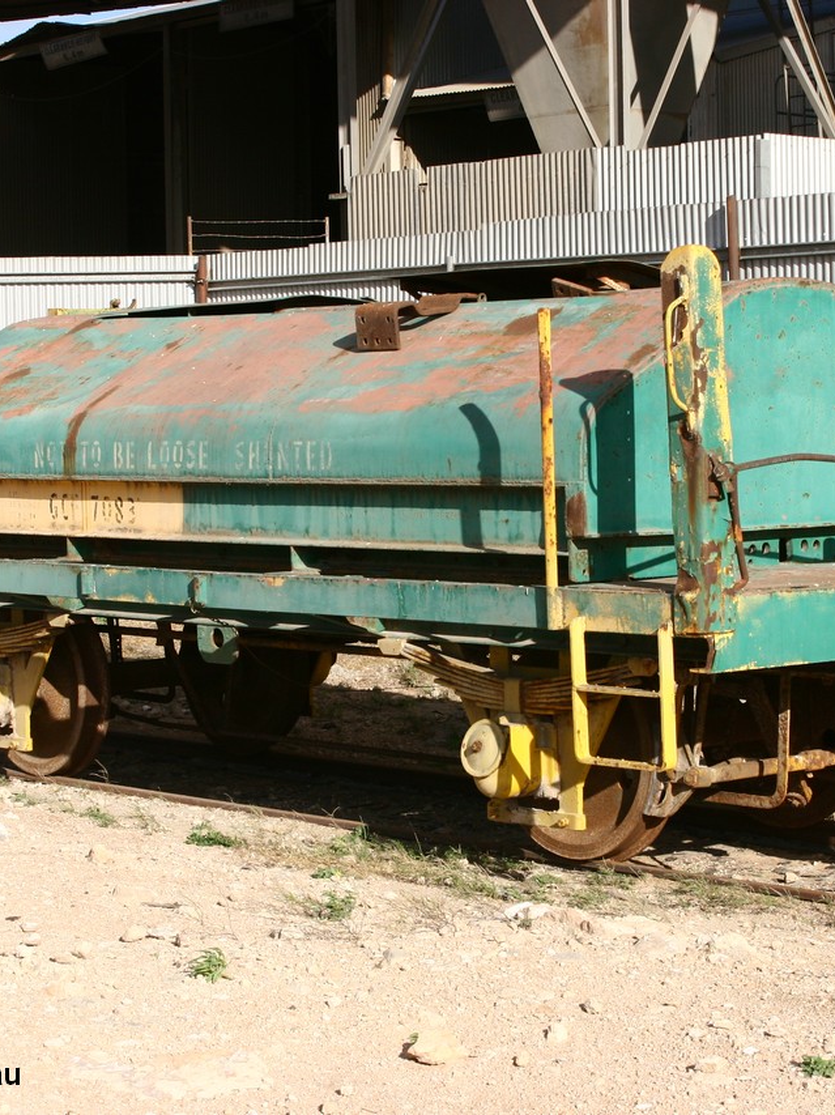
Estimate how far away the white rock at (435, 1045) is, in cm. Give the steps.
Edges: (403, 1051), (467, 1051)
Physical span ≈ 19.2 cm
Span in the image = 467 - 403 = 64 px
Focal length ≈ 1800 px
Distance from the camera = focal length * physical span / span in the image = 1800 * 19.2 / 64 = 540.0 cm
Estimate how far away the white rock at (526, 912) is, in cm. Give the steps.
Edges: (506, 919), (546, 903)
Physical span ≈ 16.6 cm
Span in the image = sqrt((546 - 506)^2 + (919 - 903)^2) = 43 px
Distance from the camera = focal length * physical span / span in the image = 1800 * 16.6 / 43 = 694.9 cm
